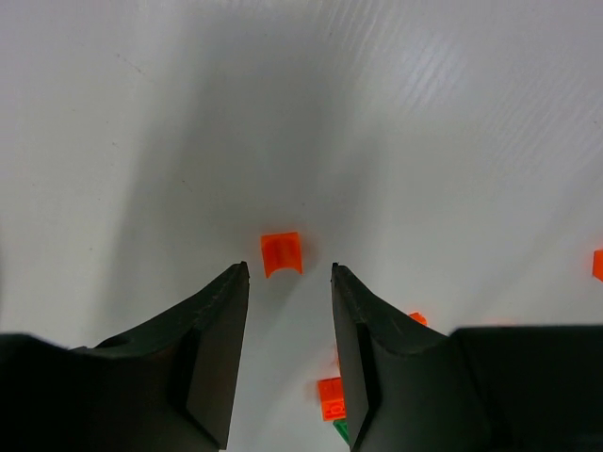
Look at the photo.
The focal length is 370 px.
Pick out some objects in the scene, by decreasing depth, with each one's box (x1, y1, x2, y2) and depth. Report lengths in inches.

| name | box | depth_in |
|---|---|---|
| orange block | [318, 378, 346, 421] | 7.8 |
| orange block | [261, 232, 303, 278] | 6.2 |

